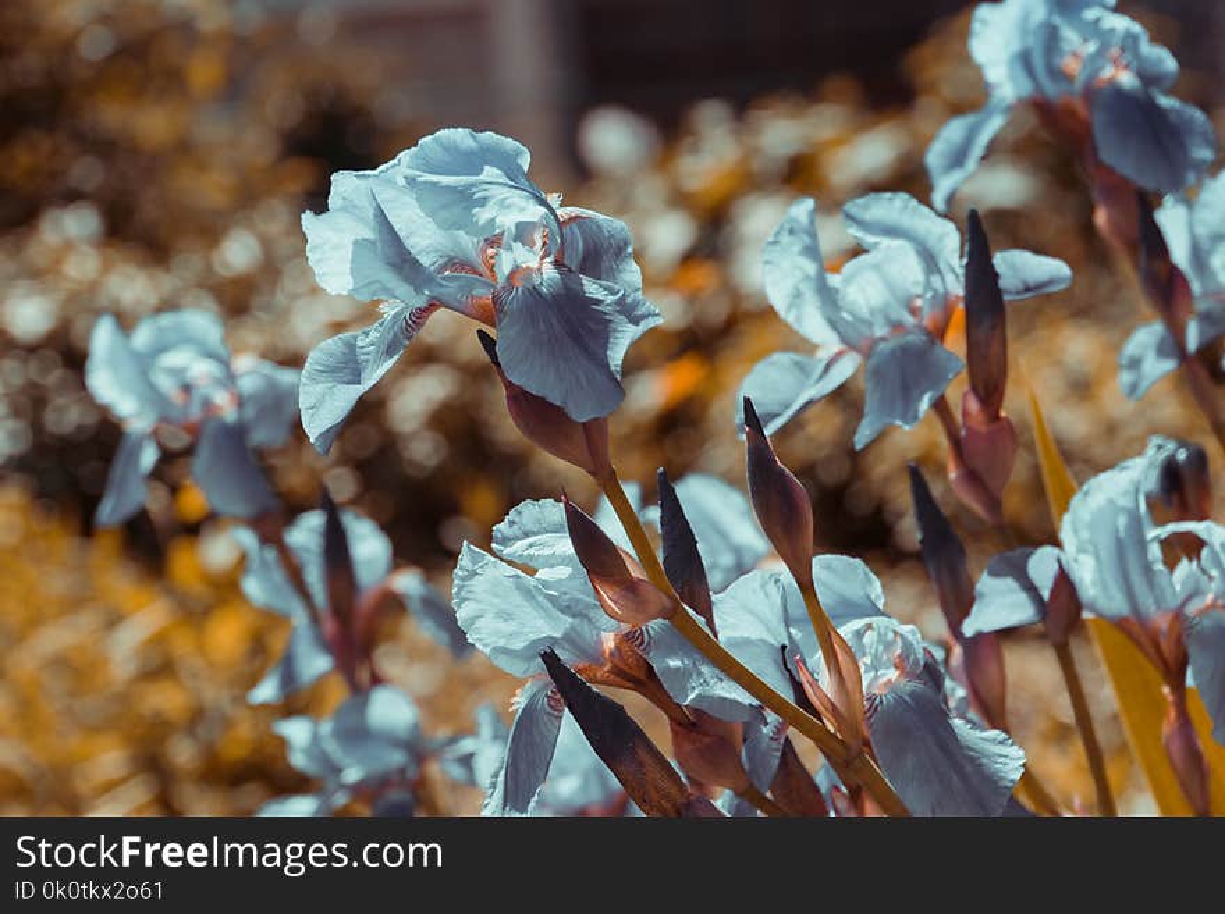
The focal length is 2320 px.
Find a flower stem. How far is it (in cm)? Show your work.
Pixel: (742, 672)
Edge pixels: (597, 480), (890, 814)
Apparent span = √((890 - 597)² + (814 - 480)²) = 444 px
Real span ≈ 10.3 cm
Depth = focal length × real span / apparent span = 2320 × 10.3 / 444 = 53.8 cm
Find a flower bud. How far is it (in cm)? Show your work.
Pixel: (778, 501)
Edge pixels: (745, 398), (809, 584)
Apparent span = √((809 - 745)² + (584 - 398)²) = 197 px
Real span ≈ 4.8 cm
Depth = focal length × real span / apparent span = 2320 × 4.8 / 197 = 56.5 cm
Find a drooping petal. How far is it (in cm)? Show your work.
Pixel: (570, 338)
Edge pixels: (494, 299), (620, 365)
Apparent span = √((620 - 494)² + (365 - 299)²) = 142 px
Real span ≈ 3.3 cm
Depth = focal length × real span / apparent span = 2320 × 3.3 / 142 = 53.9 cm
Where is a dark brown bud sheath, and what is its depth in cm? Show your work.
Pixel: (959, 603)
Edge pixels: (912, 463), (1001, 728)
Apparent span = √((1001 - 912)² + (728 - 463)²) = 280 px
Real span ≈ 8.0 cm
Depth = focal length × real span / apparent span = 2320 × 8.0 / 280 = 66.3 cm
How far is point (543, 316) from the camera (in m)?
0.537
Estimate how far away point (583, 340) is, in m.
0.535
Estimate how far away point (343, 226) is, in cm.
56.2
